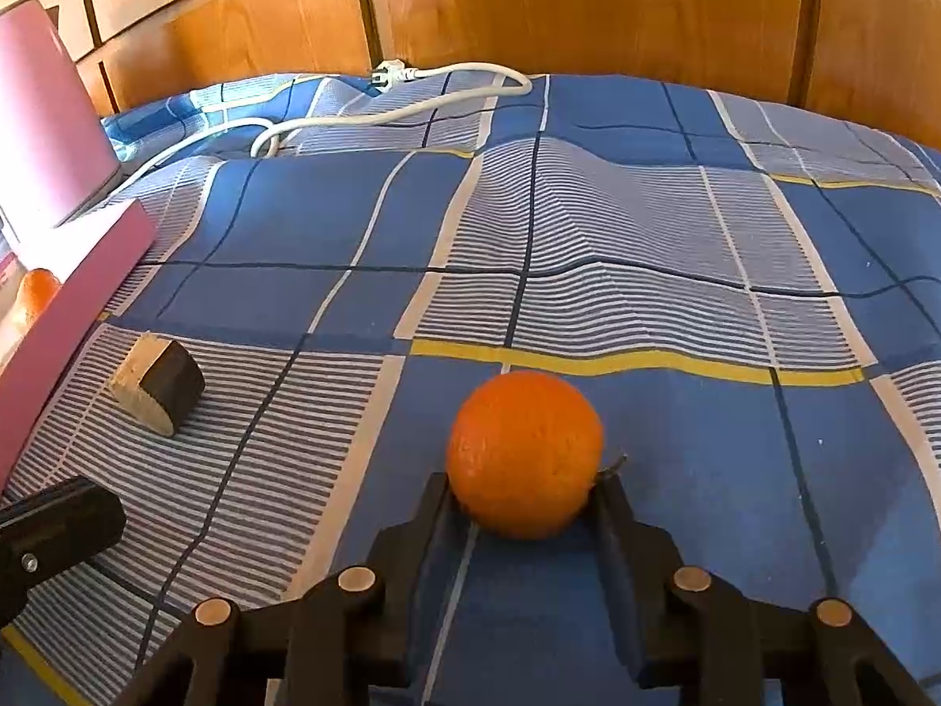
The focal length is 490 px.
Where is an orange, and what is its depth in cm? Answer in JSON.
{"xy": [525, 439], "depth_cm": 10.2}
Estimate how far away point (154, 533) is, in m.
0.11
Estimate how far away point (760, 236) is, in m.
0.20
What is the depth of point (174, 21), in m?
0.32
